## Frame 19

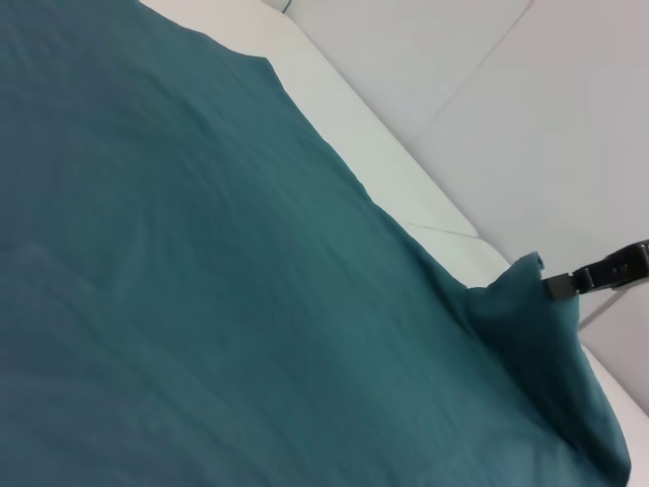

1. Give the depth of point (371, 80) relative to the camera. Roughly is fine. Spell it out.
One thousand forty millimetres.
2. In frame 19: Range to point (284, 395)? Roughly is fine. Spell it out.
Three hundred forty-four millimetres.
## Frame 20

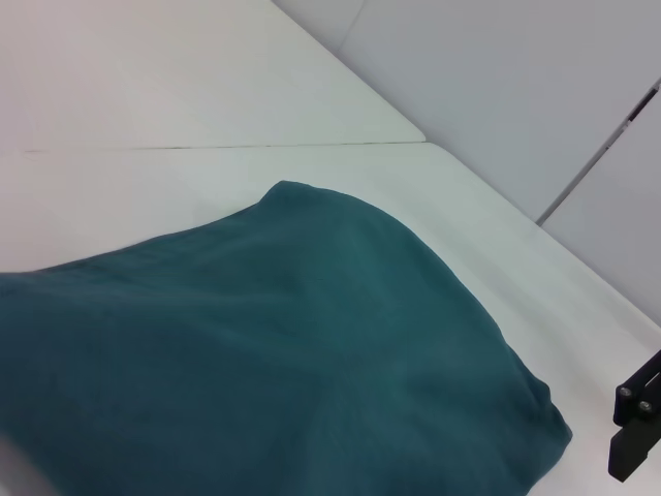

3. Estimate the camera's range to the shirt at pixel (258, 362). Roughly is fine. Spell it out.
Two hundred fifty-nine millimetres.
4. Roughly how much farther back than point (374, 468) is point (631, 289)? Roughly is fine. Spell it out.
Four hundred ninety-seven millimetres.
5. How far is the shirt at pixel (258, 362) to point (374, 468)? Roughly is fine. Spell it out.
Sixty-two millimetres.
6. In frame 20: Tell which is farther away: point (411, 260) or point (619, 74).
Point (619, 74).
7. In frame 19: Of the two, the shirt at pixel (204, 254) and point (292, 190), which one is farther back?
Point (292, 190).
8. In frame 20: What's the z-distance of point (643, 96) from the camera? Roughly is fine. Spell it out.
Seven hundred two millimetres.
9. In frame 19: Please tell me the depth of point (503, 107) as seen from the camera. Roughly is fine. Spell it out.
Eight hundred ninety-seven millimetres.
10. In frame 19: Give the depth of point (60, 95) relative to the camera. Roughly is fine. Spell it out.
Four hundred twenty-seven millimetres.
